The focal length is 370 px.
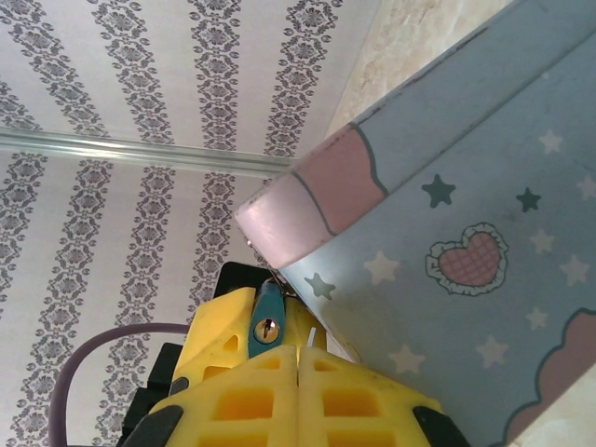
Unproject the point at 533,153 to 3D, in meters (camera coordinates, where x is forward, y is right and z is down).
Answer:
(0.080, 0.052, -0.016)

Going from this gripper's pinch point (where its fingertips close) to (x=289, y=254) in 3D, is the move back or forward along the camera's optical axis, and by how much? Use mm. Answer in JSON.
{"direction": "back", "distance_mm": 18}

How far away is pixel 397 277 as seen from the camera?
76 millimetres

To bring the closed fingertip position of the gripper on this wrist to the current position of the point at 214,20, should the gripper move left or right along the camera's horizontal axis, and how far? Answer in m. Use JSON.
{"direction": "left", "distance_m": 0.118}

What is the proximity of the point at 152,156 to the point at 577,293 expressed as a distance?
0.849 meters

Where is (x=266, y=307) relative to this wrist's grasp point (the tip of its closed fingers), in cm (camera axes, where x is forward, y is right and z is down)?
(2.9, -1.1, -0.9)

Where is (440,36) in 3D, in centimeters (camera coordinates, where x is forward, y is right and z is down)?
(28.6, 11.2, -15.0)

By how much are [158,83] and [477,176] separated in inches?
26.28

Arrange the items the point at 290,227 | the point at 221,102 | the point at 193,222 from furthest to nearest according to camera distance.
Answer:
the point at 193,222
the point at 221,102
the point at 290,227

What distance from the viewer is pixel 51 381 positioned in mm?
655

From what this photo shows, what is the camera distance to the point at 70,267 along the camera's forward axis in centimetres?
72.4

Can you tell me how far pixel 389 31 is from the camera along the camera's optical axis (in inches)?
15.64

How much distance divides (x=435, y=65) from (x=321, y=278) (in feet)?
0.168

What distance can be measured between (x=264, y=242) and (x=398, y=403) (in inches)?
1.55

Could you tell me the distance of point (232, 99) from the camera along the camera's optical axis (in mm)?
669

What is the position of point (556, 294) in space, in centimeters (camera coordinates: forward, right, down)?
(7.6, 5.4, 1.4)

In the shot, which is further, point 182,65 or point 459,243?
point 182,65

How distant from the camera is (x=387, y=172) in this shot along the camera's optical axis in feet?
0.251

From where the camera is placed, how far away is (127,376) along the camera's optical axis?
0.679 m

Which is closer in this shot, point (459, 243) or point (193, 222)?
point (459, 243)

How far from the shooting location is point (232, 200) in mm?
831

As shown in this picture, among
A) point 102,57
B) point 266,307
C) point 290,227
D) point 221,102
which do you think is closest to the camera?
point 290,227

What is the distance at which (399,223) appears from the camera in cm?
7.4

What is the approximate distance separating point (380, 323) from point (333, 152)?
37mm

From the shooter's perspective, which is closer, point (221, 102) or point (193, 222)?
point (221, 102)

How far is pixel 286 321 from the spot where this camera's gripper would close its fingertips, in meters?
0.030

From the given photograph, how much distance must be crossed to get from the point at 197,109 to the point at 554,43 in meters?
0.688
